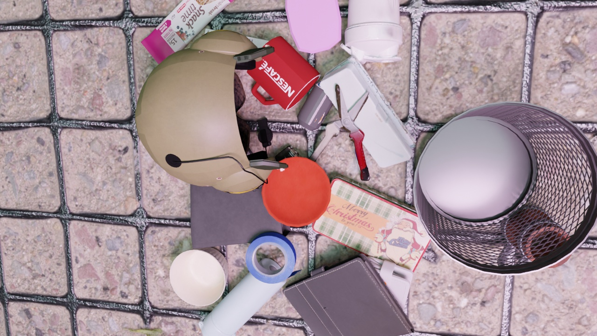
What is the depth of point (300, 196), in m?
0.74
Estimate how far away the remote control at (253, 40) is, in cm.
79.3
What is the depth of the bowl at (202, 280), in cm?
85.5
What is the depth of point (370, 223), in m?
0.76
